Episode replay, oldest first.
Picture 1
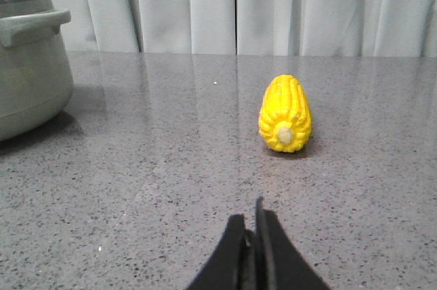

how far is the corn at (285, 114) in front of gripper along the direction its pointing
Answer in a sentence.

Moving straight along its axis, the tool tip reaches the level of the corn at (285, 114) after 0.226 m.

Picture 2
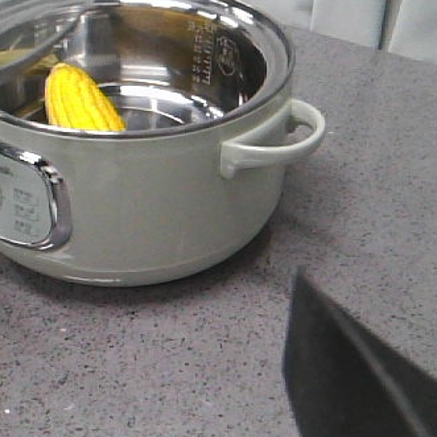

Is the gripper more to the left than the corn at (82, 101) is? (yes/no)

no

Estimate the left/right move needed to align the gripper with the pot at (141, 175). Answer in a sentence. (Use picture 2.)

For the fingers to line up with the pot at (141, 175), the hand should shift 0.005 m to the right.

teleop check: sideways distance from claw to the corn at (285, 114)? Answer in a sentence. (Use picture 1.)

Taken left-right from the claw, the corn at (285, 114) is located 0.031 m to the right.

